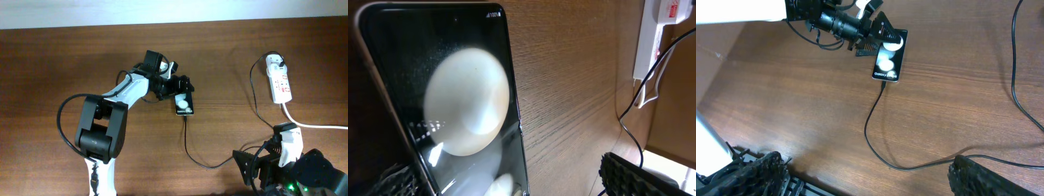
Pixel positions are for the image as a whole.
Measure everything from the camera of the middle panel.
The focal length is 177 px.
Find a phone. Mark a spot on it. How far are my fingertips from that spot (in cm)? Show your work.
Where the fingertips would meet: pixel (520, 160), depth ≈ 9.5 cm
Phone: pixel (457, 98), depth ≈ 8.9 cm
Ahead = object depth − fingertip depth = 8.9 − 9.5 = -0.6 cm
Right of the fingertips ≈ -3.2 cm
Down from the fingertips ≈ -3.4 cm
Straight-line distance = √(ahead² + right² + down²) = √((-0.6)² + (-3.2)² + (-3.4)²) = 4.7 cm
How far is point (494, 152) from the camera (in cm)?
11.5
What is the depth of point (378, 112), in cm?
7.7
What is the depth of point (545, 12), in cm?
14.1
